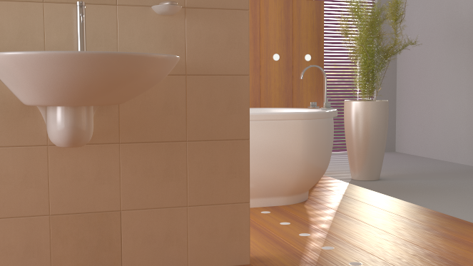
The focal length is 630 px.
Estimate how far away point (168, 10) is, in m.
2.438
